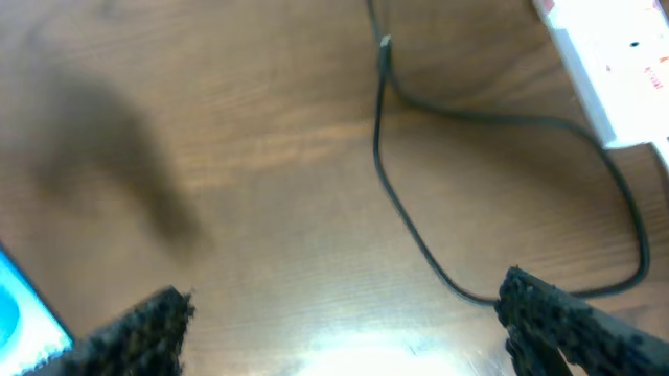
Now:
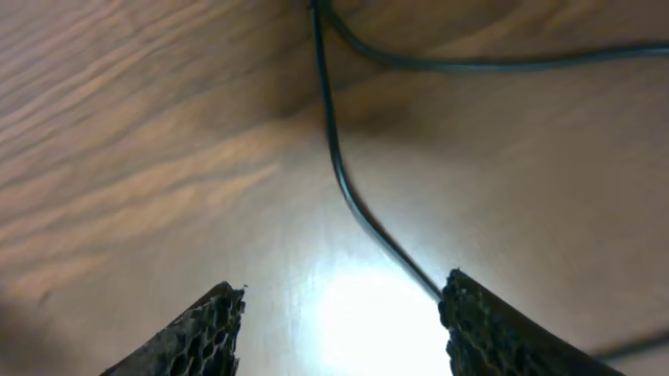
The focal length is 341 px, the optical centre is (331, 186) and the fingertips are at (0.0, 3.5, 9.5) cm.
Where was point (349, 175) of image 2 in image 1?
[381, 160]
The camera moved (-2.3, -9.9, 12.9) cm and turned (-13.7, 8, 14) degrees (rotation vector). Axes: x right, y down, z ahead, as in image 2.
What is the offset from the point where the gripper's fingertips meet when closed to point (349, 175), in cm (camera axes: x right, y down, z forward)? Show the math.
Same point in image 1: (381, 160)
Lens distortion: small
Without the rotation = (381, 160) rotated by (13.7, -8, -14) degrees = (316, 70)
Disparity in y = 70 - 175 = -105 px
Pixels from centre = 70 - 186 = -116 px
Depth = (focal length * move down - pixels from centre * move ahead) / disparity = (341 * (-9.9) - (-116) * 12.9) / (-105) = (-3375.9 - (-1496.4)) / (-105) = -1879.5 / (-105) = 17.9 cm
Right of the camera = (x - centre x) * depth / focal length = (349 - 331) * 17.9 / 341 = 0.9 cm
Down from the camera = (y - centre y) * depth / focal length = (175 - 186) * 17.9 / 341 = -0.6 cm
Offset = (right, down, depth) - fingertips = (0.9, -0.6, 17.9) - (0.0, 3.5, 9.5) = (0.9, -4.1, 8.4) cm
Between the fingers? no
